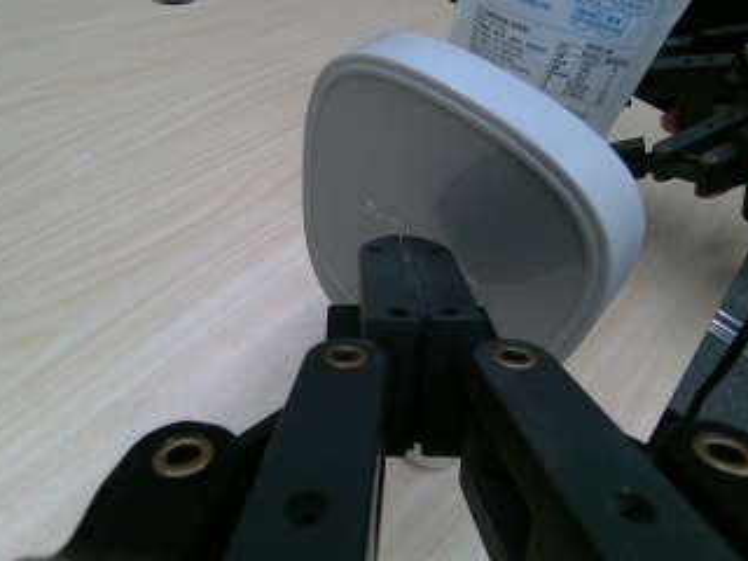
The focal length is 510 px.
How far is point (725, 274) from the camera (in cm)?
34.2
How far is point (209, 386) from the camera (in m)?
0.23
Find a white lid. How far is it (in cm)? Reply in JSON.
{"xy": [454, 160], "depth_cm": 8.6}
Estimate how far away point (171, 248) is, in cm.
28.2
